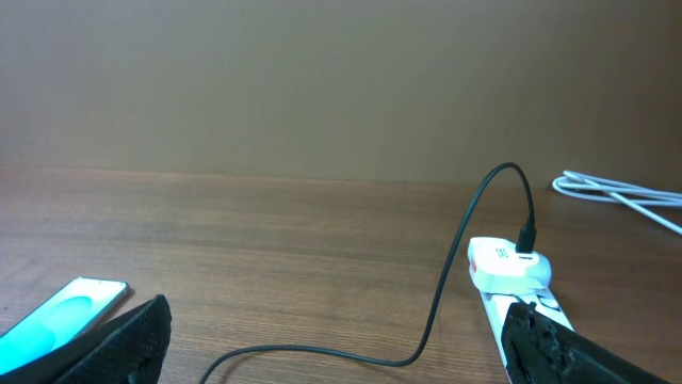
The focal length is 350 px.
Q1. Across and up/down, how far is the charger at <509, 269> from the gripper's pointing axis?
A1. Shift 6.3 inches to the right and 5.1 inches down.

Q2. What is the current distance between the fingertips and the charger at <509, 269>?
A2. Around 11.1 inches, I'd say.

